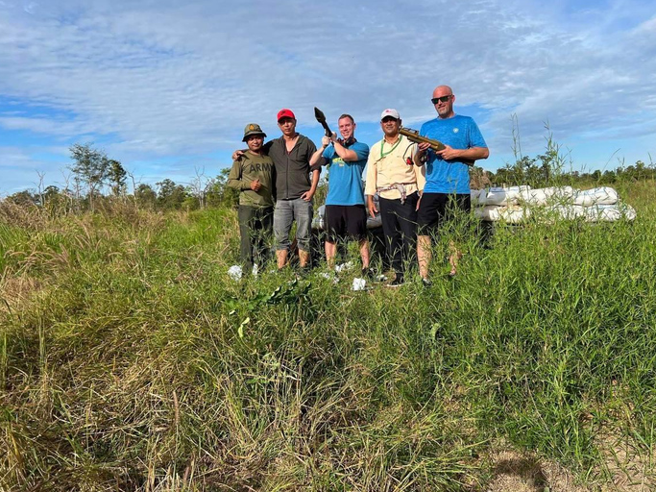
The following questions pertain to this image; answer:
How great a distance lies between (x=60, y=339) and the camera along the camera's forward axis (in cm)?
257

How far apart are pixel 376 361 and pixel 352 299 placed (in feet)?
1.72

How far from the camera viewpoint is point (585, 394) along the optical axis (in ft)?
6.94

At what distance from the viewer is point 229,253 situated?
4.82 m

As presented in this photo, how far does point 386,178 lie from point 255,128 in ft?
5.34

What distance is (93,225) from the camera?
548 centimetres

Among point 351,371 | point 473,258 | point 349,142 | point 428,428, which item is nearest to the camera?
point 428,428

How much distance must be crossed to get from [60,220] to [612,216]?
5831mm

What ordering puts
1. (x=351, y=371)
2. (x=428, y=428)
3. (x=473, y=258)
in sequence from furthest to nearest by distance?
(x=473, y=258) > (x=351, y=371) > (x=428, y=428)

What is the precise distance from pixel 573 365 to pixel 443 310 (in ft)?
2.50

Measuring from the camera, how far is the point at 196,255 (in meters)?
3.82

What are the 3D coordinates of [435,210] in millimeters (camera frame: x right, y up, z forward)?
(984, 321, 3935)

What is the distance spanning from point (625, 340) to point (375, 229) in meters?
3.78

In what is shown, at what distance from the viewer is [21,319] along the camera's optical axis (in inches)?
107

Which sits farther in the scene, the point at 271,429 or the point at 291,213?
the point at 291,213

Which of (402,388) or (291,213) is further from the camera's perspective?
(291,213)

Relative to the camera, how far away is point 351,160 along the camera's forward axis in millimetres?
4600

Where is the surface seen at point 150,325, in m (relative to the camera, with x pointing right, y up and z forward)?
(-1.06, -0.47, 2.64)

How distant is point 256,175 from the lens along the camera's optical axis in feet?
15.9

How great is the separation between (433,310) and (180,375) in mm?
1517

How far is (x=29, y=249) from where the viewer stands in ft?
14.6

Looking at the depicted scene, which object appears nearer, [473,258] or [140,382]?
[140,382]

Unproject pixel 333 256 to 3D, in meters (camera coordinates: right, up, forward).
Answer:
(0.06, -0.09, 4.00)
